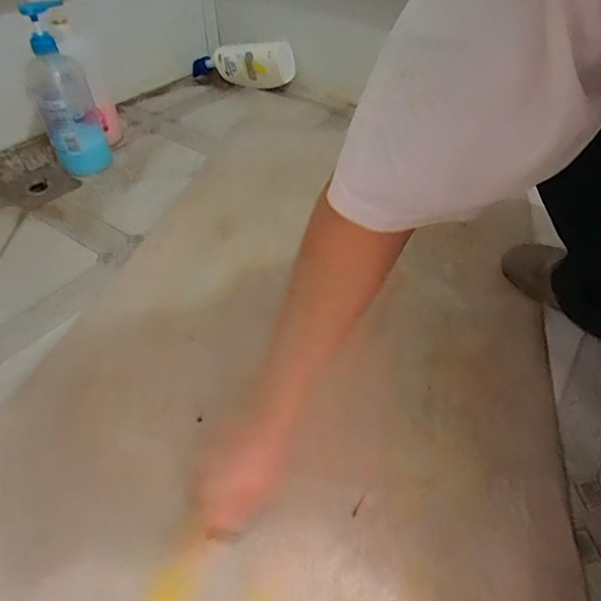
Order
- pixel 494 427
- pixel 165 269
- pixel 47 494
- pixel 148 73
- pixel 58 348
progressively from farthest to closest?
pixel 148 73
pixel 165 269
pixel 58 348
pixel 494 427
pixel 47 494

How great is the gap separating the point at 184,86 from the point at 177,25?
0.446ft

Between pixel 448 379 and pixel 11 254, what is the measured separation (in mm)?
624

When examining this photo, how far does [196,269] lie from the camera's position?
2.212ft

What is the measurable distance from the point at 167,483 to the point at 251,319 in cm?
22.2

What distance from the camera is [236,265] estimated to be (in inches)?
27.10

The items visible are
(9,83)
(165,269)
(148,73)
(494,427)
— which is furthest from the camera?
(148,73)

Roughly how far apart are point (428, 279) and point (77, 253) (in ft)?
1.66

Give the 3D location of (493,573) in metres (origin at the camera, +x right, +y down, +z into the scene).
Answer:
(0.169, 0.238, 0.413)

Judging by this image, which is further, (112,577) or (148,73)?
(148,73)

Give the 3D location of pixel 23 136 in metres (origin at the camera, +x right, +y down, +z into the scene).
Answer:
(-0.632, -0.376, 1.088)

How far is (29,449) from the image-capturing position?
0.48 m

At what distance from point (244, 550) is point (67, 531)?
15.8cm

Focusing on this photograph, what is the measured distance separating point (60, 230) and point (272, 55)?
659 millimetres

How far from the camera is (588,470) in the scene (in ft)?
1.55

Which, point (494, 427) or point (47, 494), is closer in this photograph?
point (47, 494)

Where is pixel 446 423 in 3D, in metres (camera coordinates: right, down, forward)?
(0.159, 0.134, 0.513)

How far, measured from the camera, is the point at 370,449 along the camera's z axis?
48.0 centimetres

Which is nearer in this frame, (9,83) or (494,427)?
(494,427)

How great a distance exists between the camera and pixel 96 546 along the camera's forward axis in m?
0.42

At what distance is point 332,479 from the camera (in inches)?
18.02

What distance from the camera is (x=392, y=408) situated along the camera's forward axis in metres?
0.52

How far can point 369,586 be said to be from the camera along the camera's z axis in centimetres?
39.8
